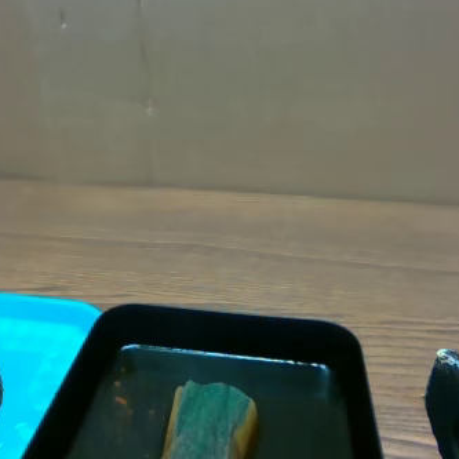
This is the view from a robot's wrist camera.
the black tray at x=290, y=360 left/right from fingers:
58 millimetres to the right
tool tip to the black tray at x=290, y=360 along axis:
188 millimetres
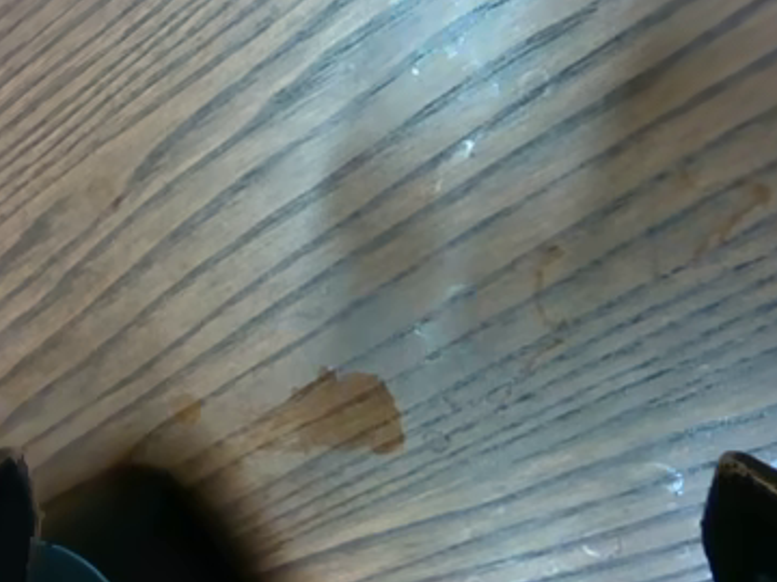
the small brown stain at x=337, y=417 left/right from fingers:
8 millimetres to the left
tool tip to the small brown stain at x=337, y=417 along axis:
79 millimetres
